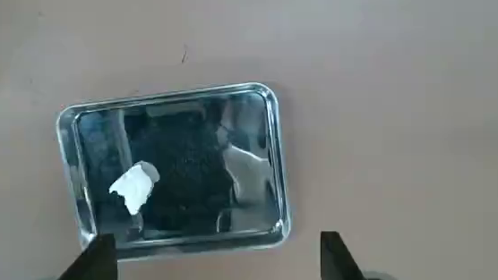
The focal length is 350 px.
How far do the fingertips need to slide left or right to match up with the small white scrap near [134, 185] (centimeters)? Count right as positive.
-12.3
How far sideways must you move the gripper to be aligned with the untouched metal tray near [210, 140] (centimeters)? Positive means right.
-2.9
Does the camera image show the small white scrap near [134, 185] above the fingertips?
yes
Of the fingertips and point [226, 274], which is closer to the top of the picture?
the fingertips
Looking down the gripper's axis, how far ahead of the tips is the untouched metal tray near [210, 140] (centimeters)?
26.0
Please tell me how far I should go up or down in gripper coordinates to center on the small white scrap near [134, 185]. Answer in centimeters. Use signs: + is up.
-6.6
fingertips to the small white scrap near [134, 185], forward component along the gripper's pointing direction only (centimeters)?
26.6
